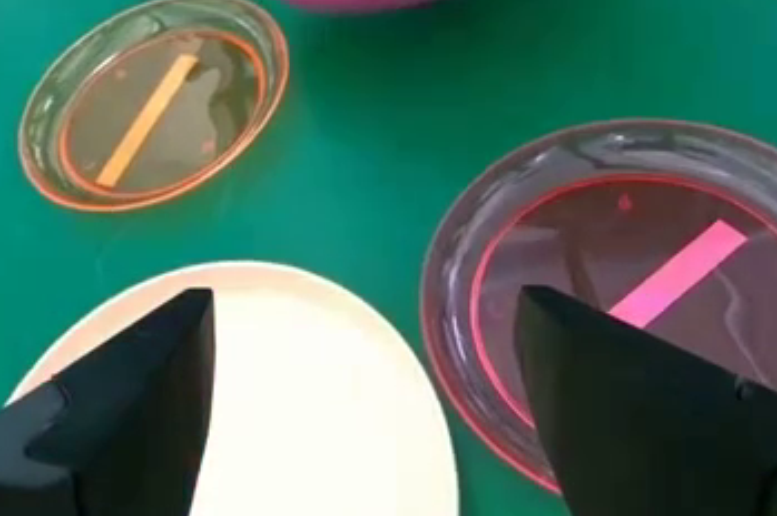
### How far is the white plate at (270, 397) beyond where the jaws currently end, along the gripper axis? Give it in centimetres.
About 13.9 cm.

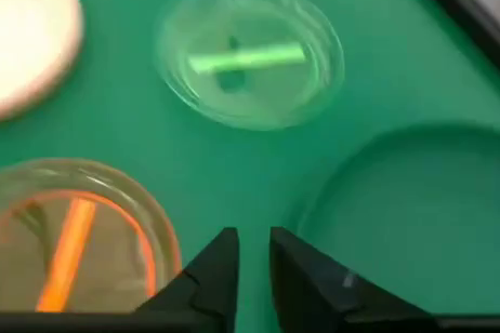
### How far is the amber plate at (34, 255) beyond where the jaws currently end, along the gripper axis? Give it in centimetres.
About 9.4 cm.

